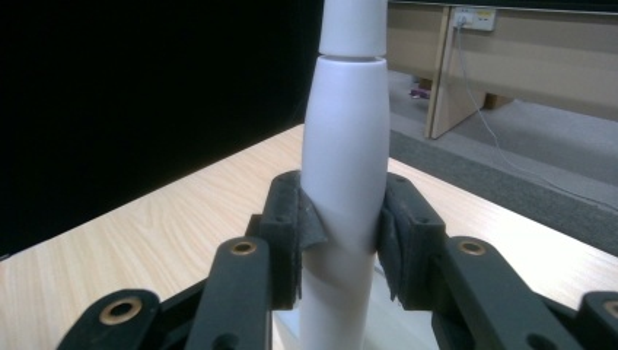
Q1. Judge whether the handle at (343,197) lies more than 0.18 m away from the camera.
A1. nope

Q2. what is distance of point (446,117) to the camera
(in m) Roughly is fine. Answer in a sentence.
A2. Its depth is about 1.9 m.

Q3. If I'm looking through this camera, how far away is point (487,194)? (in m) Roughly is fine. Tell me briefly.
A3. Around 1.5 m.

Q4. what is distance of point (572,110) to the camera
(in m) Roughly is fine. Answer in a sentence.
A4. Its depth is about 1.3 m.

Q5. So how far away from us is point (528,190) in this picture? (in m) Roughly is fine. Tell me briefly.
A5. Roughly 1.5 m from the viewpoint.

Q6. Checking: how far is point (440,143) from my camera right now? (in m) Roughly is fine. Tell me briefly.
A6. About 1.9 m from the camera.

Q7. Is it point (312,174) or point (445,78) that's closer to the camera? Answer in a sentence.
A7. Point (312,174) is closer to the camera.

